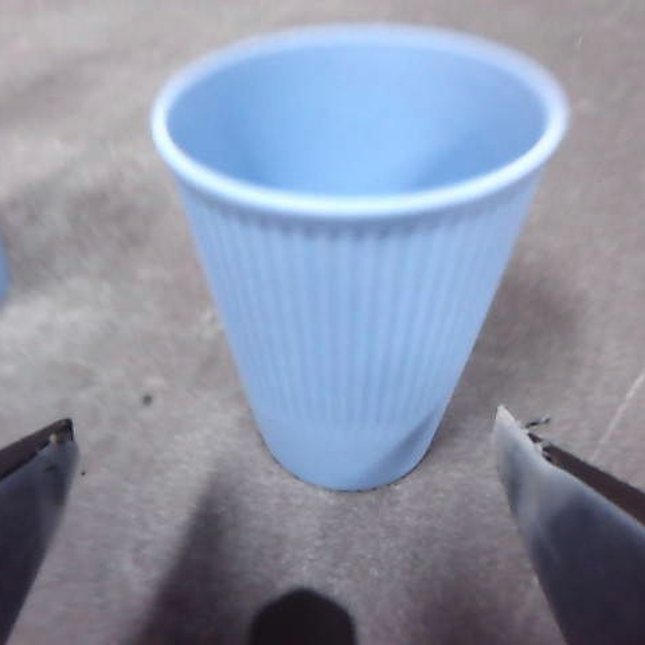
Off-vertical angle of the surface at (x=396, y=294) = 6 degrees
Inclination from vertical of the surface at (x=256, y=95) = 7 degrees
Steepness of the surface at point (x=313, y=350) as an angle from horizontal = 82 degrees
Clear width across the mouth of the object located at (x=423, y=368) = 74 millimetres
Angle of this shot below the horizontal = 44 degrees
